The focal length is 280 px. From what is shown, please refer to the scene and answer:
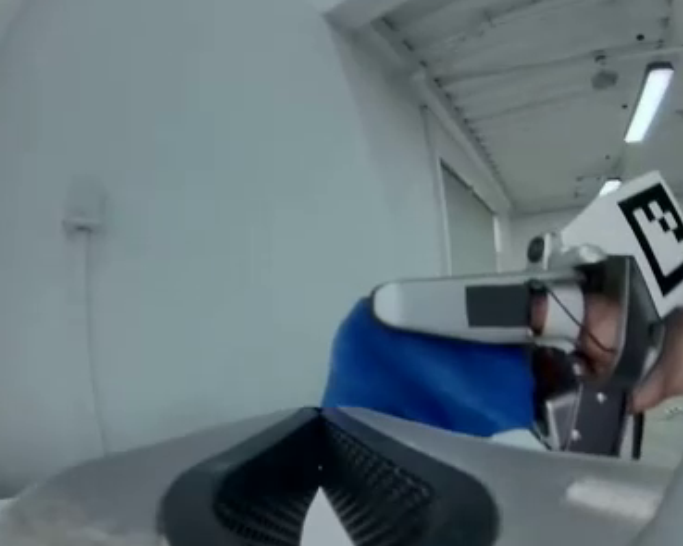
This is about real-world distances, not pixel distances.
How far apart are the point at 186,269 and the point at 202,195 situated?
19.4 cm

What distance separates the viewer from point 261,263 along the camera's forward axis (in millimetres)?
771

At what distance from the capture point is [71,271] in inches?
16.07

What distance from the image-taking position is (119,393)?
1.519ft

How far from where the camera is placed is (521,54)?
1492mm

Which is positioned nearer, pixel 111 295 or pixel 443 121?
pixel 111 295

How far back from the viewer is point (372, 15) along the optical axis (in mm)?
1079

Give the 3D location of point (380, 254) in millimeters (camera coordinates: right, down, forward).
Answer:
(176, -83, 1263)

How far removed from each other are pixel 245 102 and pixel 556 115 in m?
2.847

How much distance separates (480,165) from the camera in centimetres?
290.1

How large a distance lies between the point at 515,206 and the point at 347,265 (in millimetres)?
4623

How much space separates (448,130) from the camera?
2.215 metres

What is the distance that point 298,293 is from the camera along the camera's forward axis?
0.876 m

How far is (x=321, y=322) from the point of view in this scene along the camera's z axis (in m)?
0.949

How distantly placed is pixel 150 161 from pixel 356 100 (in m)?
1.015

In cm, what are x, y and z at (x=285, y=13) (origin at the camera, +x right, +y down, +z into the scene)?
(-20.0, -105.2, 87.3)

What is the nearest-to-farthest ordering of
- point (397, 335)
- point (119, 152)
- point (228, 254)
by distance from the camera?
point (397, 335) → point (119, 152) → point (228, 254)

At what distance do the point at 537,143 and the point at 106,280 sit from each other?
146.22 inches

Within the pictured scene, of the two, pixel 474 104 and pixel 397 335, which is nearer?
pixel 397 335

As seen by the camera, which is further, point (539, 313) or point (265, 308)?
point (265, 308)

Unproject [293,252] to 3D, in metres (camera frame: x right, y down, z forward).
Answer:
(-0.150, -0.064, 0.865)

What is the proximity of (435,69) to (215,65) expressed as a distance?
174.7 centimetres

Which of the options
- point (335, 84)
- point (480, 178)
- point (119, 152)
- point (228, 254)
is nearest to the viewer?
point (119, 152)
